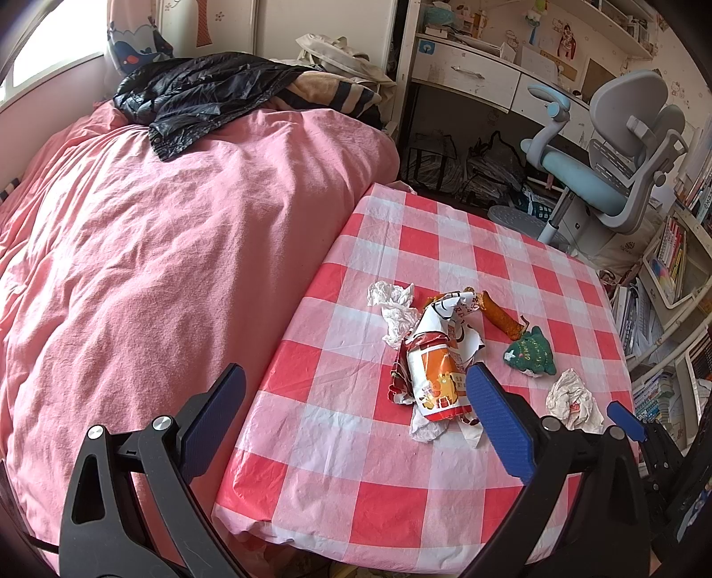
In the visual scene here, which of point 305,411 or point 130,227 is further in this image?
point 130,227

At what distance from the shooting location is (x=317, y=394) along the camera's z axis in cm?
21.6

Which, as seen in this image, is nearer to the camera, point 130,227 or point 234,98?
point 130,227

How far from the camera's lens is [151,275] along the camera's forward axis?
20.5cm

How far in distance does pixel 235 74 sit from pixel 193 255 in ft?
1.968

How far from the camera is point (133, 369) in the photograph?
0.154 meters

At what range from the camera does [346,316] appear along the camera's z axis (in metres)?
0.272

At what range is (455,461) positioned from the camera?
18.7 cm

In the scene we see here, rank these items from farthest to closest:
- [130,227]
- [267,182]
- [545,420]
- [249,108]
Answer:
[249,108], [267,182], [130,227], [545,420]

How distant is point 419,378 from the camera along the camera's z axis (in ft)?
0.728

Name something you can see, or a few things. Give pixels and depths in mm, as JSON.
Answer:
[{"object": "bed", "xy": [156, 266], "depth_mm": 210}, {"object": "striped blanket", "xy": [329, 90], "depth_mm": 517}, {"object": "white tissue", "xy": [394, 309], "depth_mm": 271}, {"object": "black jacket", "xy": [196, 95], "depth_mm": 457}]

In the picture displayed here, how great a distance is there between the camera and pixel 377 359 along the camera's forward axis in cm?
24.6

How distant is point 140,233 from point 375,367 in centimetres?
28.6

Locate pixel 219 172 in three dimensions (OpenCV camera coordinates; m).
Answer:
(-0.196, -0.170, 0.339)

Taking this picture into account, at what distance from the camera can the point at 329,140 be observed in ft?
1.424

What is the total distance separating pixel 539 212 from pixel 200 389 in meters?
1.529

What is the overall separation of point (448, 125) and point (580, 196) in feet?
3.427

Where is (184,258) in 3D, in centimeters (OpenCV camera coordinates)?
(-16.0, -2.9, 22.1)
